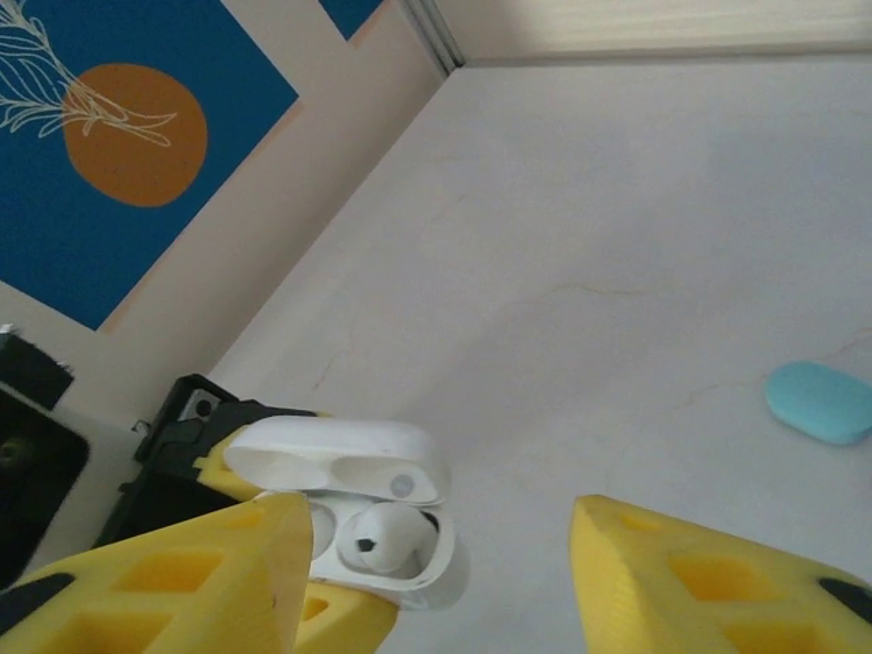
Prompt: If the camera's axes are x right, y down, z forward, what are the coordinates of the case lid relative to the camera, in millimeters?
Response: [-9, 30, 118]

